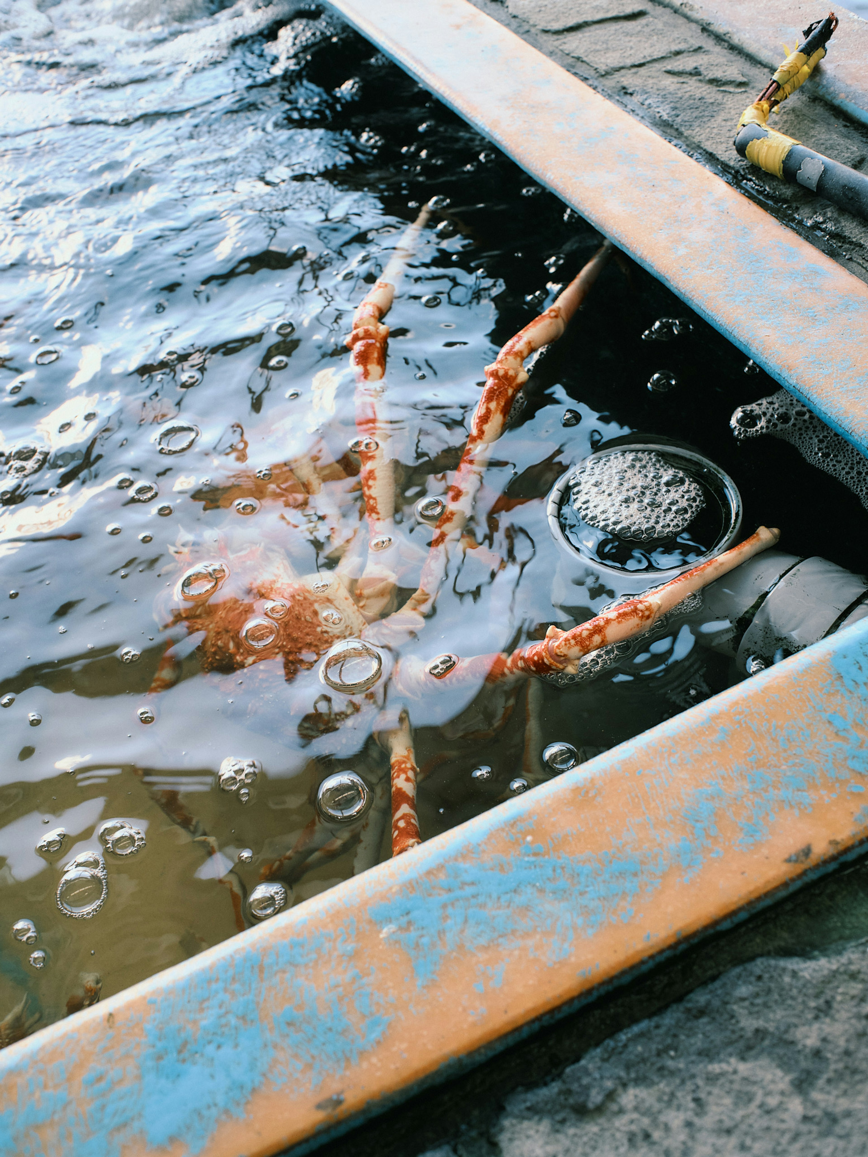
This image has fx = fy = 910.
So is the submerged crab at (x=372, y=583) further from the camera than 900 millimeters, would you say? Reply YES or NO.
NO
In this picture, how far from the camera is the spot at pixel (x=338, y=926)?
40.8 centimeters
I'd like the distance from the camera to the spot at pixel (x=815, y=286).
63.9 centimeters
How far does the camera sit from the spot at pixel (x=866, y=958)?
41.2 centimeters
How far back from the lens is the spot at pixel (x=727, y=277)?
65.7 centimeters
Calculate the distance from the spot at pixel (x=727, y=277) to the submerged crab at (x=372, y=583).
34.0 centimeters
